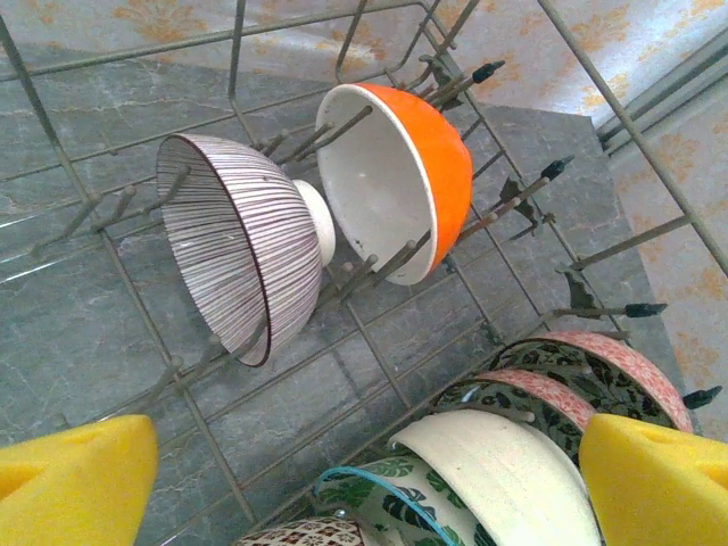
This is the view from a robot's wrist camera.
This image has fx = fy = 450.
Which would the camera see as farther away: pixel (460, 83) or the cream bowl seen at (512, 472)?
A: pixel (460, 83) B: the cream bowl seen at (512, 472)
A: pixel (460, 83)
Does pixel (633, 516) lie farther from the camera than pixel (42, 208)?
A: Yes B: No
B: No
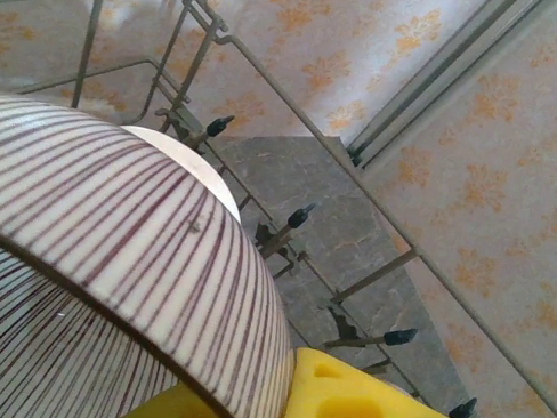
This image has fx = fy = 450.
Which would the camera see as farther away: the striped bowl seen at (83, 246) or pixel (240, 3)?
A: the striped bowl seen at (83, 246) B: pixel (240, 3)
B: pixel (240, 3)
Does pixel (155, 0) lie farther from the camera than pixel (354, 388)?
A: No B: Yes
B: Yes
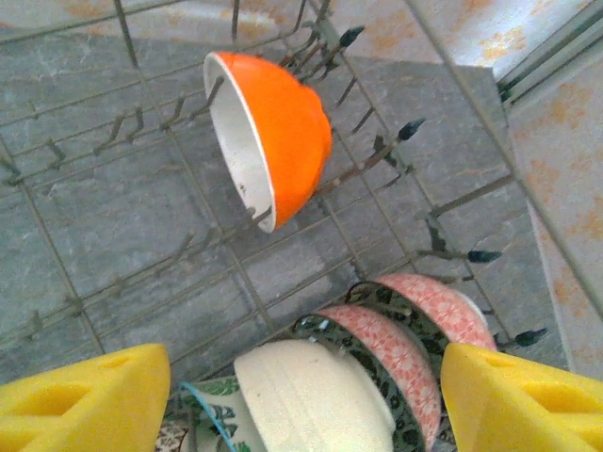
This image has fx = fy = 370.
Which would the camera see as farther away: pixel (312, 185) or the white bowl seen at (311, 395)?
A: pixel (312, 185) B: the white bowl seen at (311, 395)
A: pixel (312, 185)
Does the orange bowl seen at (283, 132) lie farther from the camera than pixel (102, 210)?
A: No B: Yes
A: No
